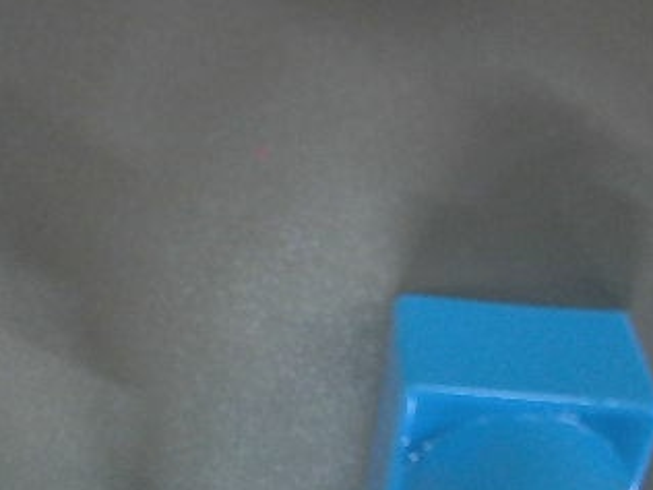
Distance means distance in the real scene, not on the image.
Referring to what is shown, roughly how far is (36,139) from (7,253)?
0.73 inches

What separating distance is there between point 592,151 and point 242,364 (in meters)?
0.057

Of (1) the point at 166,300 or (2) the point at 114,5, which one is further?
(1) the point at 166,300

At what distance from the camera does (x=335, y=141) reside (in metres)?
0.117

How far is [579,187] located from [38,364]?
0.079 metres

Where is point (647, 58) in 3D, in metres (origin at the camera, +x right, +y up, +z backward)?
(0.037, 0.021, -0.110)

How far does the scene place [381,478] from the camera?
13.3cm

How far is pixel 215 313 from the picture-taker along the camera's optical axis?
13.3 centimetres

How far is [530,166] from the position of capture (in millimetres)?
119

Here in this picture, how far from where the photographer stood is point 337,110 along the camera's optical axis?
0.375 feet

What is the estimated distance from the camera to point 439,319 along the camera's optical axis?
0.128m

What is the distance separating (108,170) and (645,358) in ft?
0.257

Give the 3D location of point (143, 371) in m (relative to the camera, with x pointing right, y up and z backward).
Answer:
(-0.026, -0.018, -0.140)

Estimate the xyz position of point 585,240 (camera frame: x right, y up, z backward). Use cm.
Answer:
(3.4, 0.1, -12.5)

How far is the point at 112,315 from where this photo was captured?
0.437 ft

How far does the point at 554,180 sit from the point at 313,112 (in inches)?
1.24

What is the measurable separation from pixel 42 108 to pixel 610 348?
7.8 centimetres

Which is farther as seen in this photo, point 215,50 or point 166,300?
point 166,300

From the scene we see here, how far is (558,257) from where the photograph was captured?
0.415 ft

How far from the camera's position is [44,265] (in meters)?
0.128
